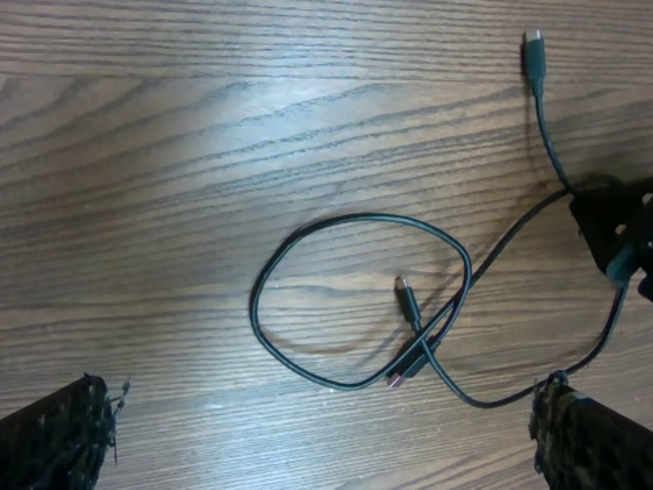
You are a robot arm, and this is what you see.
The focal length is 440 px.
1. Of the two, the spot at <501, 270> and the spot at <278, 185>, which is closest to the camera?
The spot at <278, 185> is in front.
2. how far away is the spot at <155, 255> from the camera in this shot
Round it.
The spot at <155, 255> sits about 0.26 metres away.
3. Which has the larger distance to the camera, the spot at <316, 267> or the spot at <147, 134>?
The spot at <316, 267> is further.
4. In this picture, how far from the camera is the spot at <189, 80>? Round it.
Looks like 0.24 metres.
